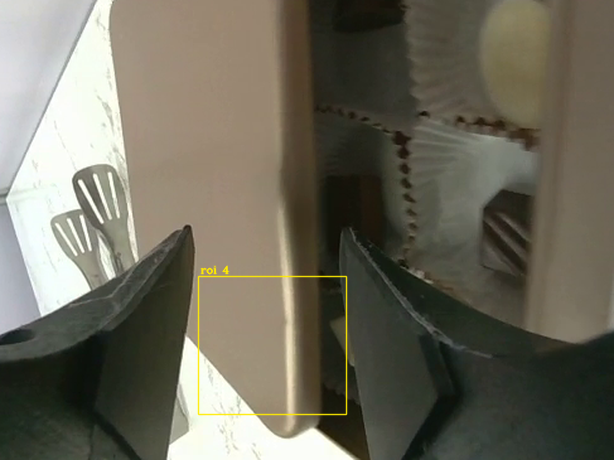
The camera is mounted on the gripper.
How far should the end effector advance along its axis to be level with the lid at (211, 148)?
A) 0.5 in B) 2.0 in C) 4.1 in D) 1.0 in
B)
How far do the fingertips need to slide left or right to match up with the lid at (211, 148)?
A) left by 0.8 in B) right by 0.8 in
A)
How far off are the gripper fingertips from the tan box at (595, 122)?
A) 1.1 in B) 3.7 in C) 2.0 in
B)
